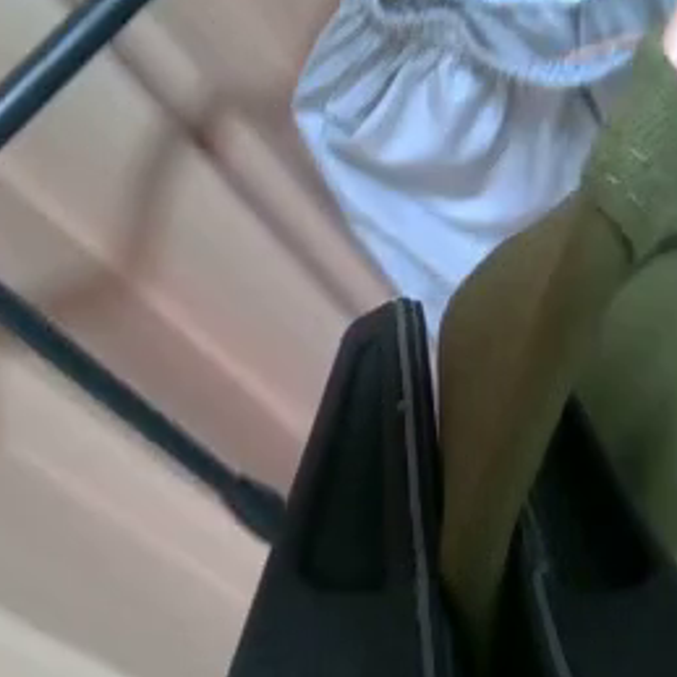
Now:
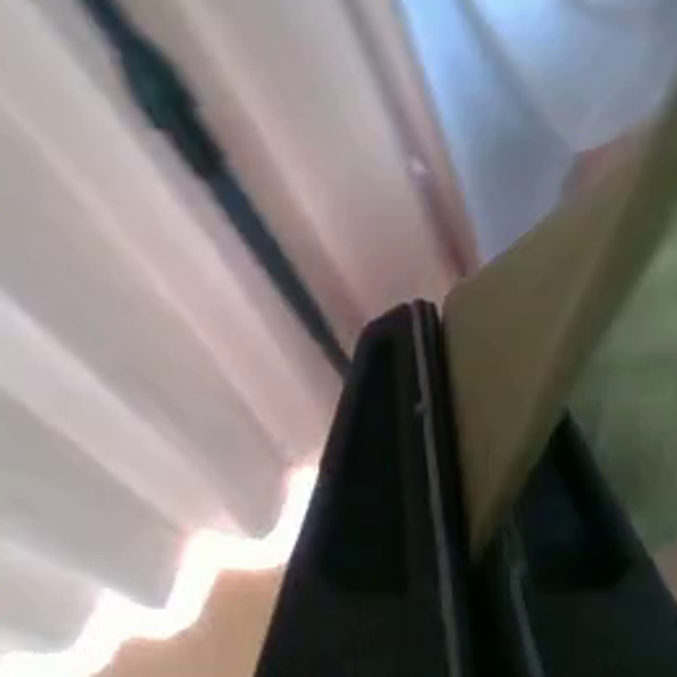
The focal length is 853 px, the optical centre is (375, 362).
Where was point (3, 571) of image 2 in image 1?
out of view
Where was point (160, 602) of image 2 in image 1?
out of view
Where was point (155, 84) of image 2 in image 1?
[250, 507]
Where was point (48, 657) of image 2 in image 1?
out of view
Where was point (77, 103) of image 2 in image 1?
[183, 503]
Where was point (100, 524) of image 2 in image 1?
out of view
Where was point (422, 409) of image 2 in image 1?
on the gripper
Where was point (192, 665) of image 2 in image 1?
out of view
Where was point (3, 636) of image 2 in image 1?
out of view
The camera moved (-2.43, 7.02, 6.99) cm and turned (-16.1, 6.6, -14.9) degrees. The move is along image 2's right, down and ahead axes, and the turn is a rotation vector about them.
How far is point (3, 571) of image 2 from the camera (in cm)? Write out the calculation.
Match in image 1: out of view, so can't triangulate
Depth by eye ≈ 112.0 cm
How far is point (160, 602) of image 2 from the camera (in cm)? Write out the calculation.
Match in image 1: out of view, so can't triangulate
Depth by eye ≈ 138.4 cm
